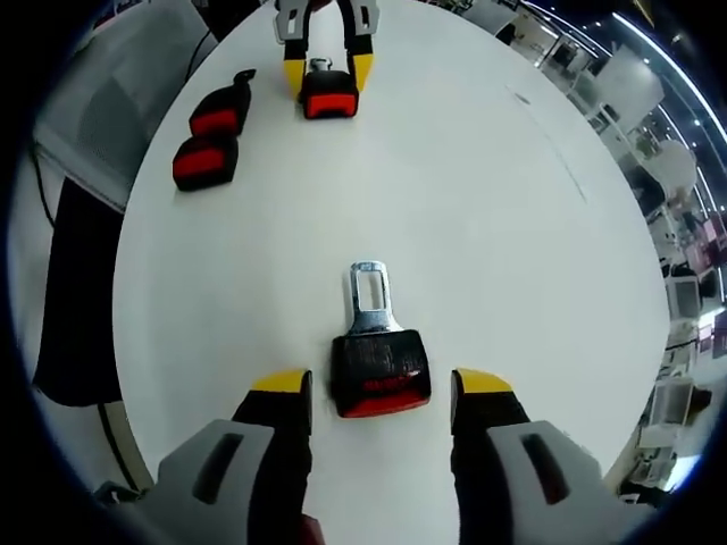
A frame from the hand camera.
[request] Find the depth of the surface at (424, 273). Report lengths in cm. Answer in a sentence.
[reply] Along the camera's viewing axis, the surface at (424, 273) is 16.5 centimetres out.
[request] What distance separates the surface at (395, 198) from the surface at (424, 273) (cm)? Answer in a sentence.
[reply] In the real scene, the surface at (395, 198) and the surface at (424, 273) are separated by 6.3 centimetres, point to point.
[request] Compute the depth of the surface at (348, 119) in camera coordinates. Report lengths in cm. Answer in a sentence.
[reply] The surface at (348, 119) lies at roughly 20.4 centimetres from the camera.
